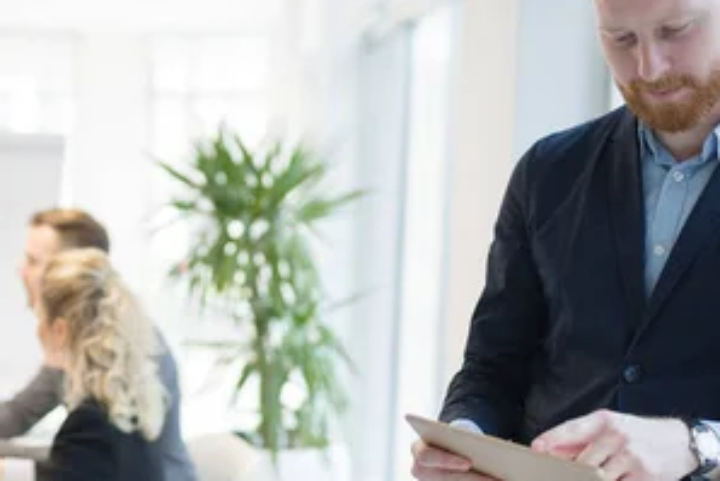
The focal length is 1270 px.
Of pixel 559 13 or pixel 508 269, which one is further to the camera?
pixel 559 13

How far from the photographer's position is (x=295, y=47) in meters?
9.54

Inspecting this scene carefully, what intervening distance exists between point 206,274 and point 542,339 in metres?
3.50

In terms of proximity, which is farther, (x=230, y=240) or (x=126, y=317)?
(x=230, y=240)

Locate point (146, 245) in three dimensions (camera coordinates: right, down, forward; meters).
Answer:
(-2.50, 0.06, 14.77)

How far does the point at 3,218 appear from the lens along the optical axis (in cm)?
518

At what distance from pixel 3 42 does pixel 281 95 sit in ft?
16.7

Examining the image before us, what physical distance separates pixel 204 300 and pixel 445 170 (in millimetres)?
1100

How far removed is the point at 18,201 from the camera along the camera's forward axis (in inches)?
205

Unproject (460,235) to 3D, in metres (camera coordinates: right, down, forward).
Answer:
(0.24, -0.01, 3.06)

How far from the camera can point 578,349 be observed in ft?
4.77

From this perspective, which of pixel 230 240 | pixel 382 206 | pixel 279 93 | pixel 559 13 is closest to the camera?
pixel 559 13

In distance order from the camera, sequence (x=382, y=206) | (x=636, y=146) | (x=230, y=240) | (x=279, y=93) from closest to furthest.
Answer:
(x=636, y=146), (x=230, y=240), (x=382, y=206), (x=279, y=93)

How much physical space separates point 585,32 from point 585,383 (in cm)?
140

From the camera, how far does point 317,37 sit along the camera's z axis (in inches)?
304

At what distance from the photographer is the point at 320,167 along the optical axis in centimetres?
497

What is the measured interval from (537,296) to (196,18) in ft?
41.0

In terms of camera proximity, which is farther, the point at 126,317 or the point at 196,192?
the point at 196,192

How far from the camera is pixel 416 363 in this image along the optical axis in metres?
5.52

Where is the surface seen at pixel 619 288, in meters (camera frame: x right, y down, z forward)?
(0.28, 0.05, 1.42)

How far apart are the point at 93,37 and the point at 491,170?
41.1 ft

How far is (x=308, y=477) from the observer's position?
516 cm

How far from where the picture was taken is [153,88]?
1483 centimetres
